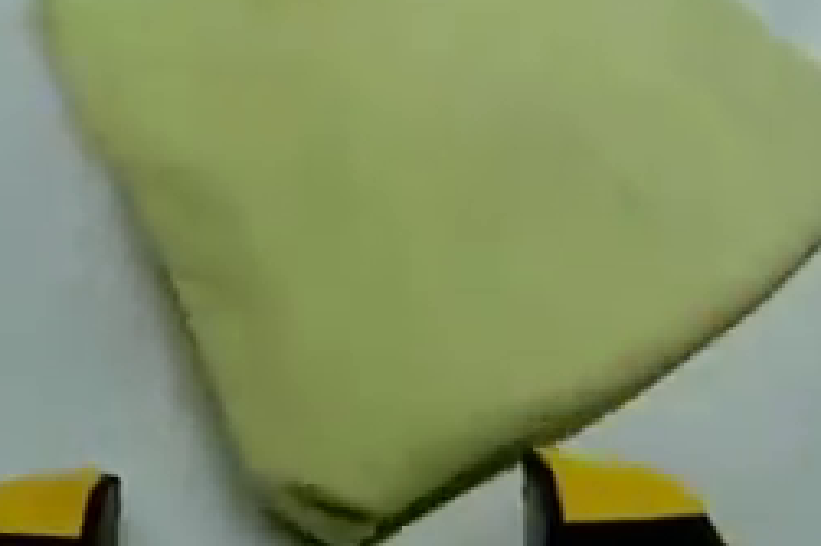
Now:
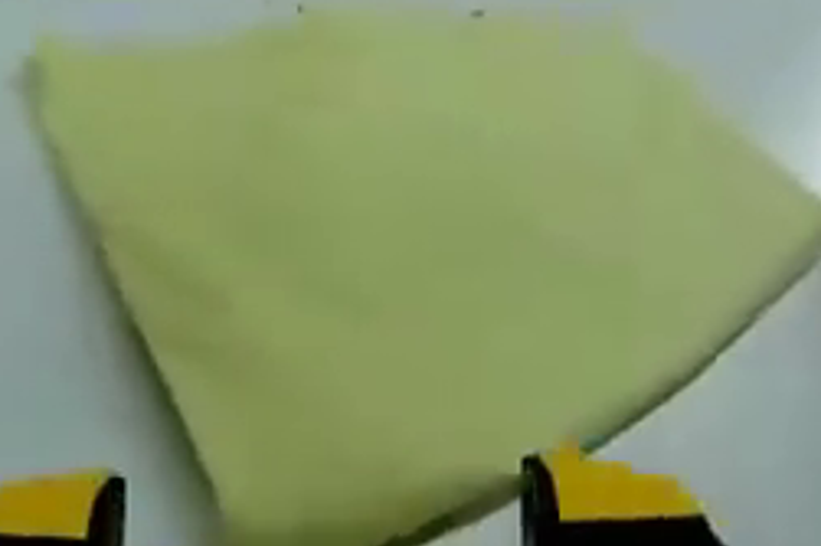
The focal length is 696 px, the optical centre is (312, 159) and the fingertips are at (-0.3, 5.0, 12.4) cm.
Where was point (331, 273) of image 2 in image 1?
[368, 198]
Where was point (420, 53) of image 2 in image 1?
out of view
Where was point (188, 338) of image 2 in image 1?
[212, 275]
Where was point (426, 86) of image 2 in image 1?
[463, 6]
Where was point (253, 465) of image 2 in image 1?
[283, 406]
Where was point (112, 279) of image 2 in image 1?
[134, 216]
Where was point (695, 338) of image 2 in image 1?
[758, 263]
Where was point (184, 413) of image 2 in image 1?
[208, 359]
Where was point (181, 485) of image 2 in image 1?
[204, 431]
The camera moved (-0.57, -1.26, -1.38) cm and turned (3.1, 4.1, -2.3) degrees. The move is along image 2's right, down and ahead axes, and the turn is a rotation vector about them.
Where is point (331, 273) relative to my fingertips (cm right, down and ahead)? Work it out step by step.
In image 1: (368, 198)
Lens distortion: small
Without the rotation = (368, 198) rotated by (-3.1, -4.1, 2.3) degrees = (316, 237)
Disparity in y = 237 - 273 = -36 px
Pixels from centre = 237 - 159 = 78 px
Depth = (focal length * move down - pixels from centre * move ahead) / disparity = (696 * (-1.26) - 78 * (-1.38)) / (-36) = (-876.96 - (-107.64)) / (-36) = -769.32 / (-36) = 21.4 cm
Right of the camera = (x - centre x) * depth / focal length = (331 - 312) * 21.4 / 696 = 0.6 cm
Down from the camera = (y - centre y) * depth / focal length = (273 - 159) * 21.4 / 696 = 3.5 cm
Offset = (right, down, depth) - fingertips = (0.6, 3.5, 21.4) - (-0.3, 5.0, 12.4) = (0.9, -1.5, 9.0) cm
Between the fingers? no
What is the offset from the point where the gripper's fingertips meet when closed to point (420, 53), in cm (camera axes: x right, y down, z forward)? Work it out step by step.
In image 1: out of view, so can't triangulate
Depth by eye ~ 33.4 cm
Right of the camera ~ 5.3 cm
Down from the camera ~ -5.2 cm
Offset = (right, down, depth) - fingertips = (5.3, -5.2, 33.4) - (-0.3, 5.0, 12.4) = (5.6, -10.2, 21.0) cm
Between the fingers? no
